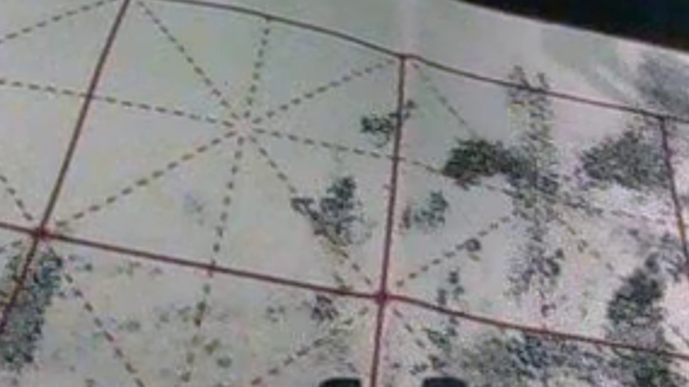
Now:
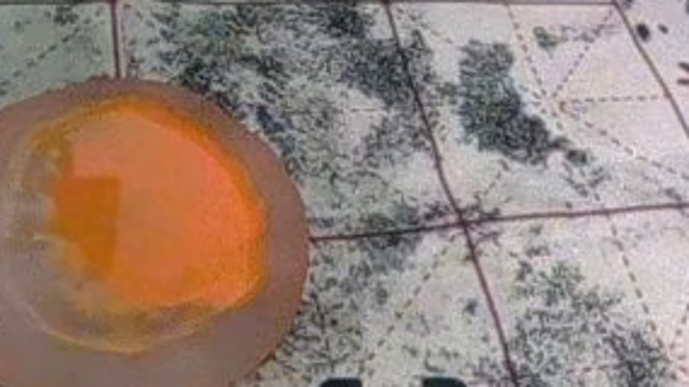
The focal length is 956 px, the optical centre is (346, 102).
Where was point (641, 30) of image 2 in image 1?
out of view
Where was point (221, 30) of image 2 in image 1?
[501, 366]
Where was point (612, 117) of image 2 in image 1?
out of view
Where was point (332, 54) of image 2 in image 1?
out of view
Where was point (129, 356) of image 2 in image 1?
out of view
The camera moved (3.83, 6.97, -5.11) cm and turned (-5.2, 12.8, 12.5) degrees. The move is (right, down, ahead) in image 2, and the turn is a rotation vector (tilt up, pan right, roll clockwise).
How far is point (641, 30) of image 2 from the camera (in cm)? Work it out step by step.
Match in image 1: out of view, so can't triangulate
Estimated depth ≈ 37.4 cm
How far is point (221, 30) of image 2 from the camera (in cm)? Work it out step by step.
Match in image 1: (501, 366)
Lens distortion: small
Without the rotation = (501, 366) rotated by (5.2, -12.8, -12.5) degrees = (329, 256)
Parallax in y = 256 - 30 = 226 px
Pixels from centre = 256 - 102 = 154 px
Depth = (focal length * move down - pixels from centre * move ahead) / parallax = (956 * 6.97 - 154 * (-5.11)) / 226 = (6663.32 - (-786.94)) / 226 = 7450.26 / 226 = 33.0 cm
